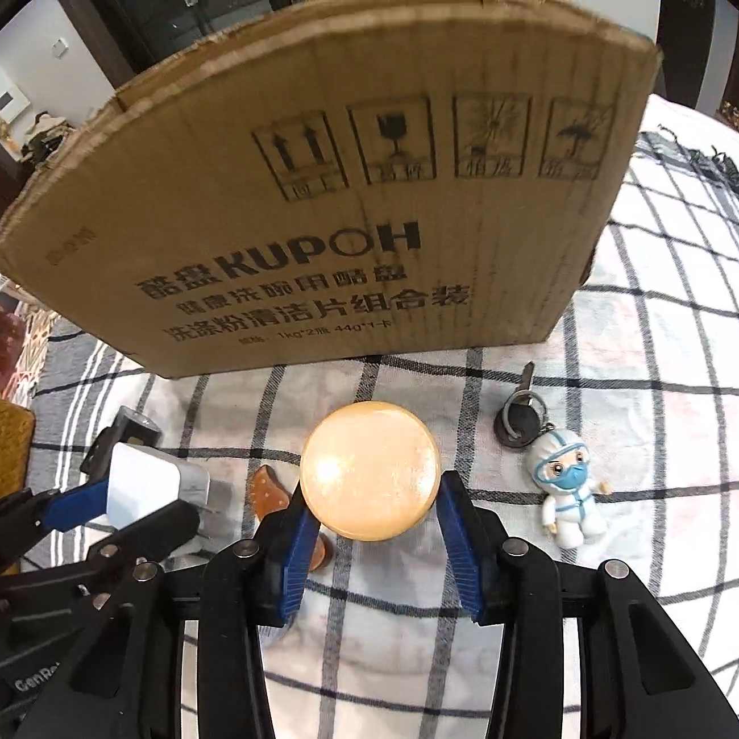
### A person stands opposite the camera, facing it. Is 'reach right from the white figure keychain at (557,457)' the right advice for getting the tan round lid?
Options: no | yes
yes

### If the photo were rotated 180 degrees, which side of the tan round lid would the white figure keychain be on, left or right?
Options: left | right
left

